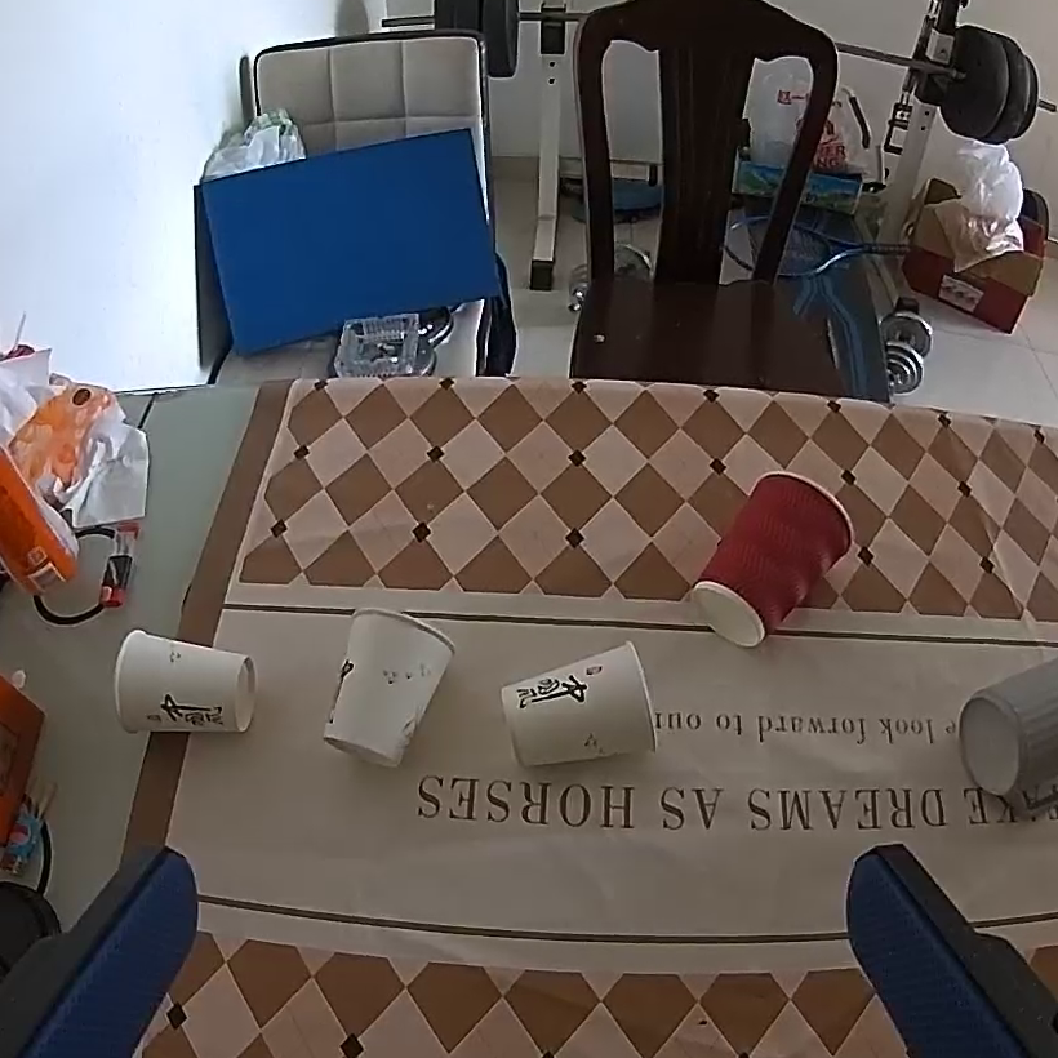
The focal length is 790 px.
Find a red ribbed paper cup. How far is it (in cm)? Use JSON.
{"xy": [794, 532], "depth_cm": 53.7}
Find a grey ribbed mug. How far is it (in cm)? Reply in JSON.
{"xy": [1038, 724], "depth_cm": 44.9}
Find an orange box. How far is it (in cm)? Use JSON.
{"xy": [995, 288], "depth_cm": 181.5}
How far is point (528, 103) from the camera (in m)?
1.99
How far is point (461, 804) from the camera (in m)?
0.52
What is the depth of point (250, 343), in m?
1.15
